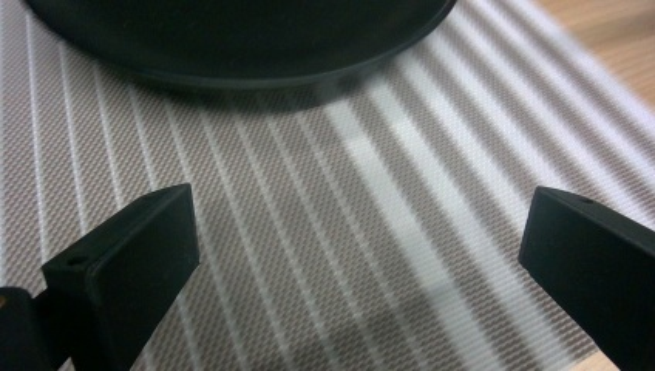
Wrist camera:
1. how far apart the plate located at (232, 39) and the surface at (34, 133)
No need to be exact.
about 0.09 m
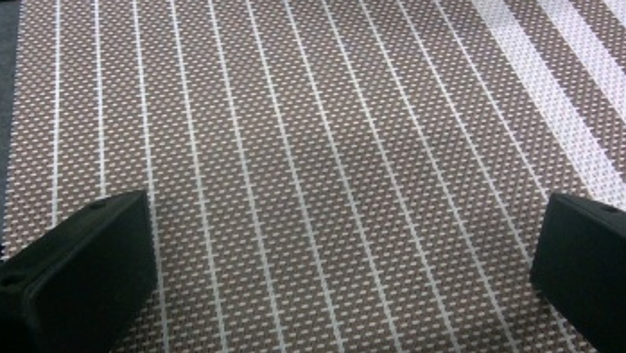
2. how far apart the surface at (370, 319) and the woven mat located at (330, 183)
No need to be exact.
about 0.04 m
